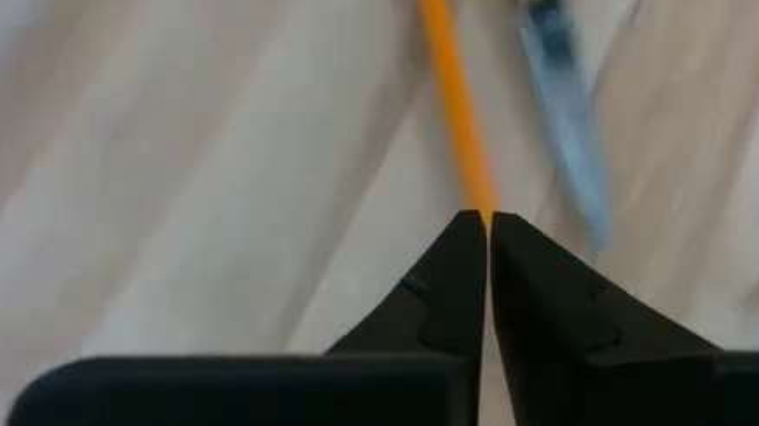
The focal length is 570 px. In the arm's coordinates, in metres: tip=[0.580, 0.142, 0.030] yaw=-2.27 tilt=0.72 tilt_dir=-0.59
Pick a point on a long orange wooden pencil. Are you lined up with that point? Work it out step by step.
Long orange wooden pencil: at (477, 182)
Going straight down, the gripper lands at: (498, 266)
Gap right in the image ≈ -0.005 m
Gap up in the image ≈ 0.020 m
Image right, in the arm's axes = (cos(yaw), sin(yaw)) = (cos(-2.27), sin(-2.27)) = (-0.644, -0.765)
Image up, in the arm's axes = (-sin(yaw), cos(yaw)) = (0.765, -0.644)
Move = gap right * image right + gap up * image up = -0.005 * (-0.644, -0.765) + 0.020 * (0.765, -0.644) = (0.019, -0.009) m
Goal = tip + move = (0.580, 0.142) + (0.019, -0.009) = (0.599, 0.133) m
Distance to move = sqrt(0.019^2 + (-0.009)^2) = 0.021 m
Lined up (within 0.02 m)? 0.021 >= 0.02, so no
